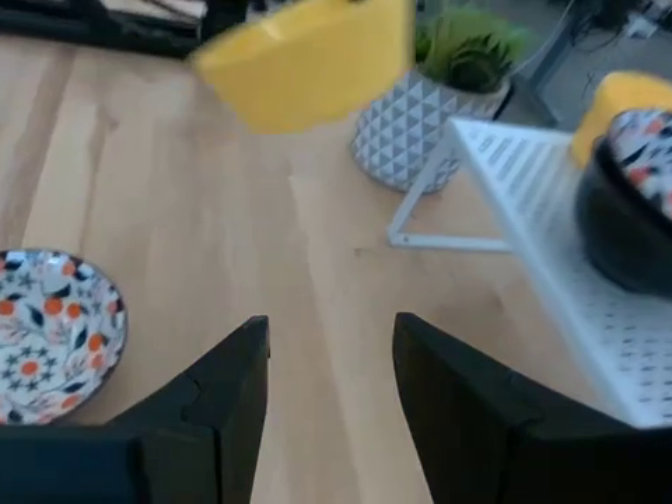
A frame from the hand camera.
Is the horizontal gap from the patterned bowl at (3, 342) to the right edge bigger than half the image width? Yes.
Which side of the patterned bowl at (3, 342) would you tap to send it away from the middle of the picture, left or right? Right.
